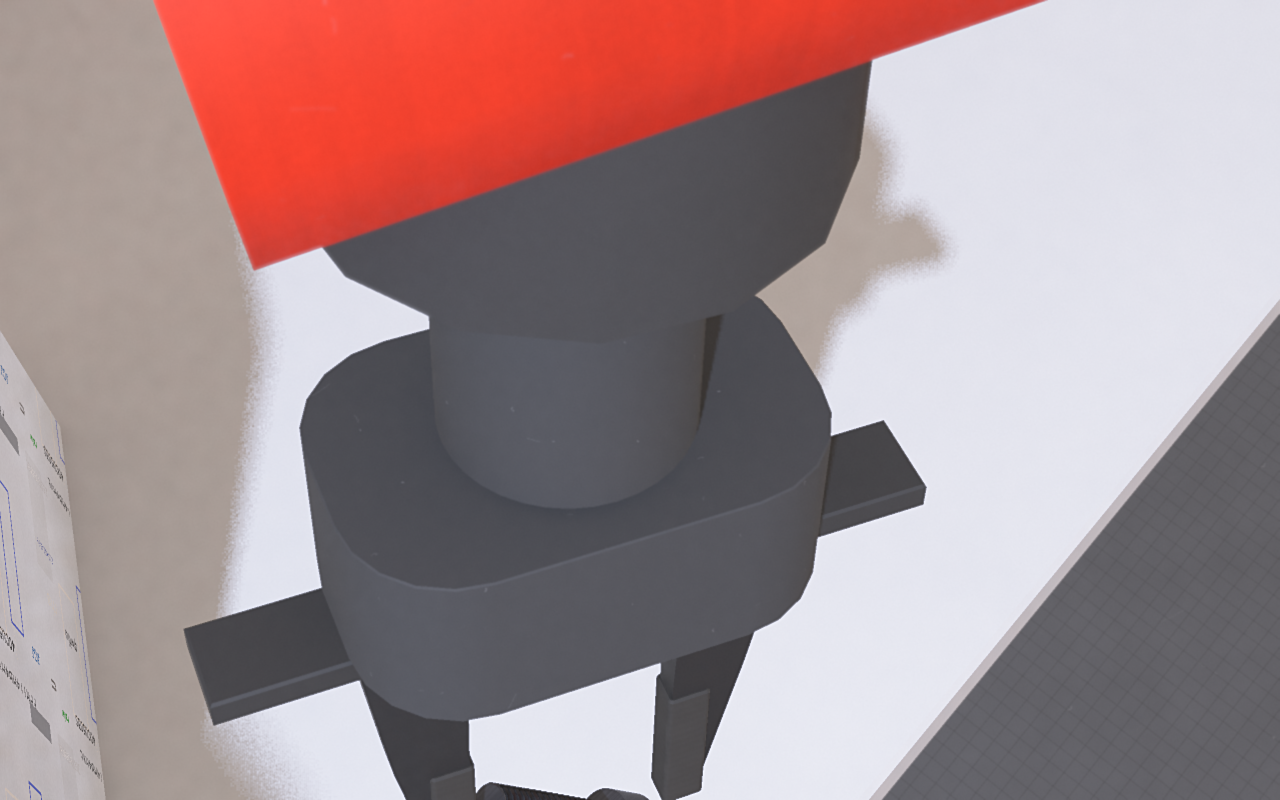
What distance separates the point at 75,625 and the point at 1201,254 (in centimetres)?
33.6

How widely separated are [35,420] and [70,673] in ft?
0.23

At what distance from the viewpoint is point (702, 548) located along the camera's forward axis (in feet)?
1.15

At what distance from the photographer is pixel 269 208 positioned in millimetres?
238

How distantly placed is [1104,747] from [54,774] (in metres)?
1.05

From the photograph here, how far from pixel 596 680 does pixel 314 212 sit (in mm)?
141

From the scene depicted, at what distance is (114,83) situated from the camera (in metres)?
0.68

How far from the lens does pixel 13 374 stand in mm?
581

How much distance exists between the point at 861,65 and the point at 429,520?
0.337 feet

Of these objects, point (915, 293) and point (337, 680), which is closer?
point (337, 680)

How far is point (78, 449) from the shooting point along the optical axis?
0.63 meters

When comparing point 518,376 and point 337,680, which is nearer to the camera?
point 518,376

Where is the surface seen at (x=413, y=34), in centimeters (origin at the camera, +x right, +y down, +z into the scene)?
(-2.3, -3.7, 22.4)

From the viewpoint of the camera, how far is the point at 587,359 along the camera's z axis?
0.32 metres

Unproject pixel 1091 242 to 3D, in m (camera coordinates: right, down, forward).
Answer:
(0.132, -0.046, 0.651)

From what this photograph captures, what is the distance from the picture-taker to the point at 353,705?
1.956 feet

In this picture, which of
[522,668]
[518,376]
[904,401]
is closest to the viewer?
[518,376]

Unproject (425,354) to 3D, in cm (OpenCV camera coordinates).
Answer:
(-3.5, -0.8, 36.7)

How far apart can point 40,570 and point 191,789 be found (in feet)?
0.24

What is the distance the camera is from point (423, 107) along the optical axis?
9.13 inches

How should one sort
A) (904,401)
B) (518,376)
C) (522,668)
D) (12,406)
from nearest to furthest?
(518,376) → (522,668) → (12,406) → (904,401)

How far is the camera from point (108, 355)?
0.64 metres
